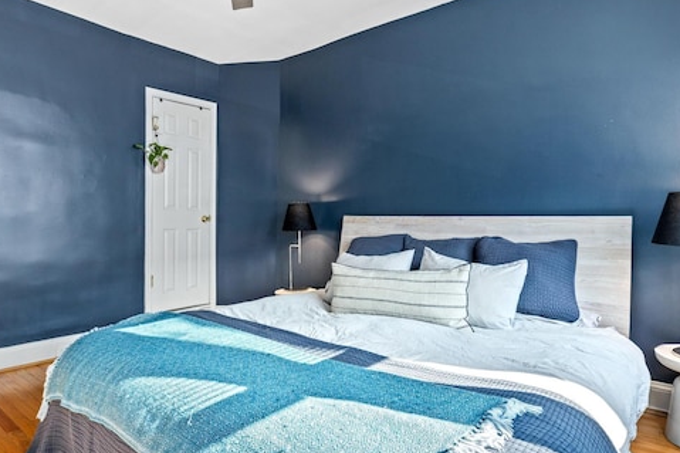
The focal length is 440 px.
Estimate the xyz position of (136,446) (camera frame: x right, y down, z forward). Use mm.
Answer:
(-587, 635, 1242)

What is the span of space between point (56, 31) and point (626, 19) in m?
3.93

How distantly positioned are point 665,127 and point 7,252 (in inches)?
169

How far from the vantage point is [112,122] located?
3.65 metres

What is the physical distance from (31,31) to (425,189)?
3182 mm

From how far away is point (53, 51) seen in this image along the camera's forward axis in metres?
3.26

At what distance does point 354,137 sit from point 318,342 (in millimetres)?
2430

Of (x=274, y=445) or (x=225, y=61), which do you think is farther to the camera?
(x=225, y=61)

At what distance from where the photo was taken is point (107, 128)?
11.8 ft

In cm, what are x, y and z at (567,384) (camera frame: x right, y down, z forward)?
(74, 51, 146)

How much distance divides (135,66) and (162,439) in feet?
11.7

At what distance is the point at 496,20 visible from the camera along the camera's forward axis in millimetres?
3078

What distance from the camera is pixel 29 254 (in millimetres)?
3167

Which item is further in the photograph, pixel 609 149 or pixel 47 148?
pixel 47 148

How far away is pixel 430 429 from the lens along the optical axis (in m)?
1.02

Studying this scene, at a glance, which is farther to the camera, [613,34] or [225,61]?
[225,61]

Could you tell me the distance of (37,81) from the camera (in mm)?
3180

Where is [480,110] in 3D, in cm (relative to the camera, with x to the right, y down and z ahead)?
(100, -83, 315)

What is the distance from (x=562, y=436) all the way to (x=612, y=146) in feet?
7.05

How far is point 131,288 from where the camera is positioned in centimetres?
382

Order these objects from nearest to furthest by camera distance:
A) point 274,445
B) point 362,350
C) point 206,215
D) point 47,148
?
point 274,445
point 362,350
point 47,148
point 206,215

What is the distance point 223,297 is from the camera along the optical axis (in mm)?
4561

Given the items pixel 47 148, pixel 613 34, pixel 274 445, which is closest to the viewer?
pixel 274 445
